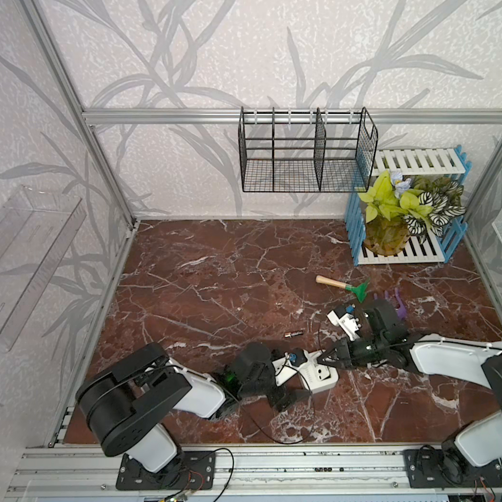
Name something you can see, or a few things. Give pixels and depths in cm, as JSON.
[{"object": "aluminium front rail", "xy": [241, 470], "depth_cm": 76.6}, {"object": "green rake wooden handle", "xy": [359, 289], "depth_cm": 104.5}, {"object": "blue white slatted crate", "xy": [437, 246], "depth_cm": 113.4}, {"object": "potted plant glass jar", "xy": [402, 209], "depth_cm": 91.7}]
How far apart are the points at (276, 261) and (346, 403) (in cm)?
46.5
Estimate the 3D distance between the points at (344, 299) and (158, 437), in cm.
61.5
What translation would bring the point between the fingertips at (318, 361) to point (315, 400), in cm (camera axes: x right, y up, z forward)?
-0.7, -9.3, -0.3
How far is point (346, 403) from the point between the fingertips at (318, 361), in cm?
11.9
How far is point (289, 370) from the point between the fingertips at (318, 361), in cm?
12.3
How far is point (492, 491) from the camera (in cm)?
71.8
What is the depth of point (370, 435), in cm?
80.0
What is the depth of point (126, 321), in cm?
98.3
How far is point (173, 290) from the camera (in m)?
1.050
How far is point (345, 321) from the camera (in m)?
0.838
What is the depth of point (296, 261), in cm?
112.3
